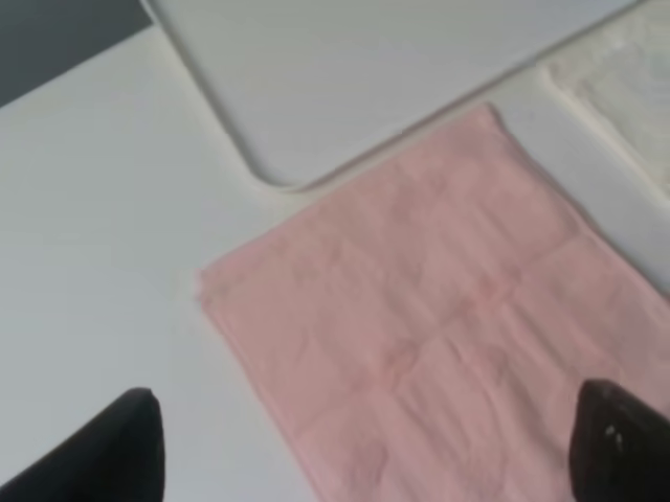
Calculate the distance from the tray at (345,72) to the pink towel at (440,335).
215 mm
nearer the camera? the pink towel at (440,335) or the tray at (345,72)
The pink towel
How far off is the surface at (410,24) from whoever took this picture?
499 mm
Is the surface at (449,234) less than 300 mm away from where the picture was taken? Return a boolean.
False
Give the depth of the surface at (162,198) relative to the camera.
460 mm
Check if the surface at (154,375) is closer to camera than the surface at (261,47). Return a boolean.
True
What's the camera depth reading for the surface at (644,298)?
404 mm
